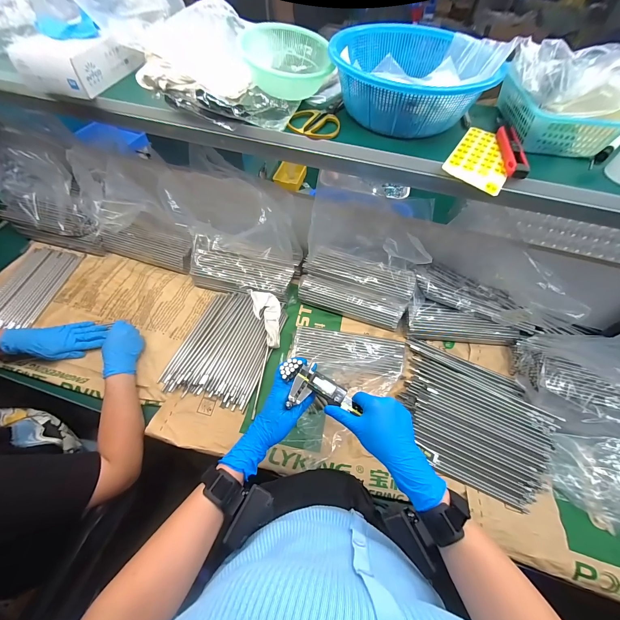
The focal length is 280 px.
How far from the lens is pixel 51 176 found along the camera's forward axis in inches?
32.10

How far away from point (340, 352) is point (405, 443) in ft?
1.130

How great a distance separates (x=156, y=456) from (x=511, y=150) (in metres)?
1.024

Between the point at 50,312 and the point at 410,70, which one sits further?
the point at 50,312

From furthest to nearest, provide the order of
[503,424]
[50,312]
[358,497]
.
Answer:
[50,312], [503,424], [358,497]

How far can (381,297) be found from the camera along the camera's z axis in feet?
2.454

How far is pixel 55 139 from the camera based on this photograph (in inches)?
28.77

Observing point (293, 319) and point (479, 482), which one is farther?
point (293, 319)

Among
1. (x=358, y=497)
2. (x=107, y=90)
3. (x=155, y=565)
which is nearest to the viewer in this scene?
(x=155, y=565)

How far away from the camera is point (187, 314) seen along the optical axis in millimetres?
790

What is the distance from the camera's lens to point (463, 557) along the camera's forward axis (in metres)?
0.310

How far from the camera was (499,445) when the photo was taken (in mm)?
618

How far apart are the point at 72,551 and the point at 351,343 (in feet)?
2.538

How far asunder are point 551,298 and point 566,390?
20.9 centimetres

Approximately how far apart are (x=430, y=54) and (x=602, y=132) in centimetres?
32.7

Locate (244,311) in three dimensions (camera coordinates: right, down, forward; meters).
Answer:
(-0.173, 0.004, 0.752)

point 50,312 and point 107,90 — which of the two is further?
point 50,312

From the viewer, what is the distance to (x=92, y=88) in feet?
1.702

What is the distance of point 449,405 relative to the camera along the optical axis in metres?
0.652

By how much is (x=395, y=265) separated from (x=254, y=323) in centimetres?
39.3

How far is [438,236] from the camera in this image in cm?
72.0

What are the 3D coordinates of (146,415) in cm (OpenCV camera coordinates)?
(-37.8, 24.5, 65.4)

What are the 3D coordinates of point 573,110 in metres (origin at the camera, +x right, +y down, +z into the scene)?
(0.415, -0.315, 0.445)
